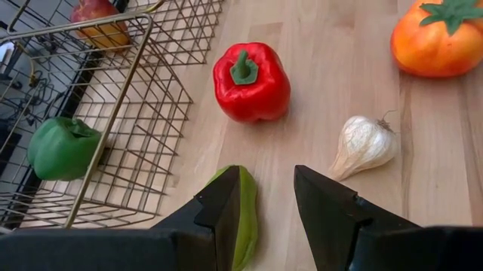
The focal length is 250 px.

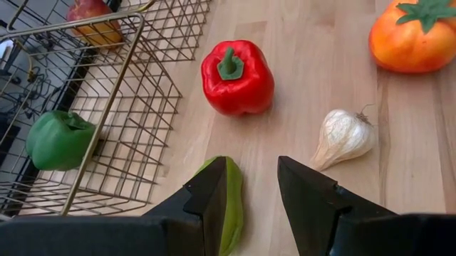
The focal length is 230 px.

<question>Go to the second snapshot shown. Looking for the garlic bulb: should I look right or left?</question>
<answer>right</answer>
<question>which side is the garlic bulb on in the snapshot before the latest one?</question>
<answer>right</answer>
